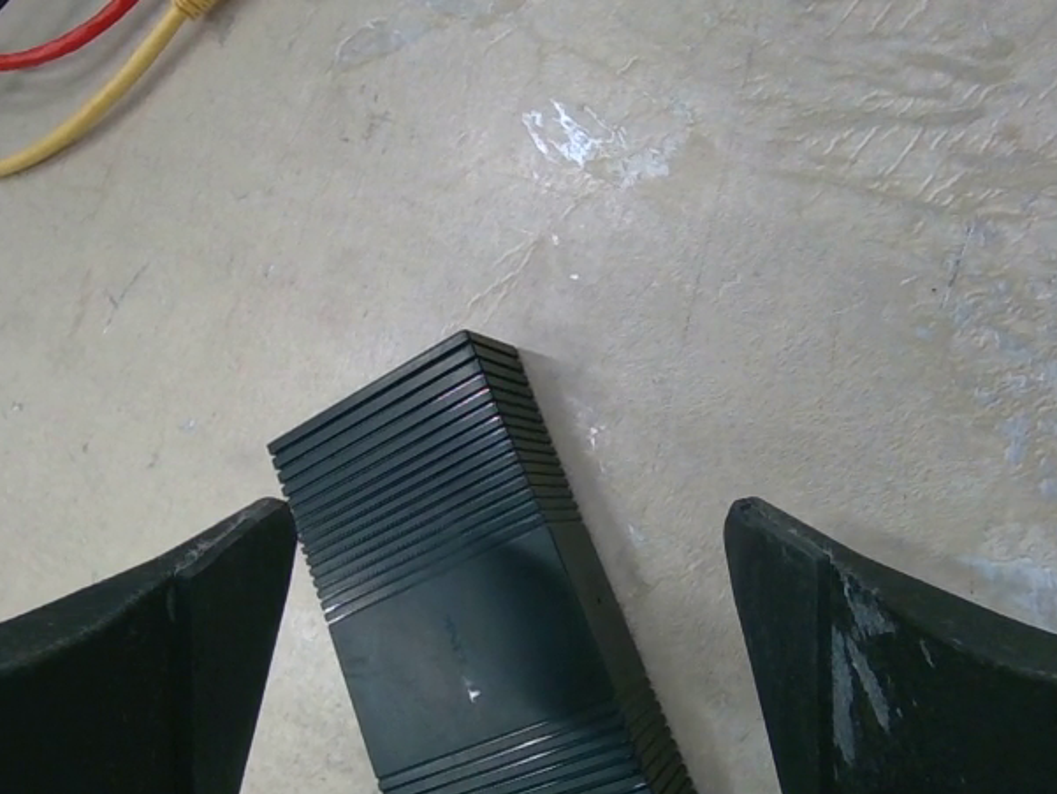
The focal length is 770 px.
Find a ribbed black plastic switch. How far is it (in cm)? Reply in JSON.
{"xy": [516, 731], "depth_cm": 16.7}
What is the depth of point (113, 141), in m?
0.279
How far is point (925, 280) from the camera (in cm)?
16.5
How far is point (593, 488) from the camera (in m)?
0.192
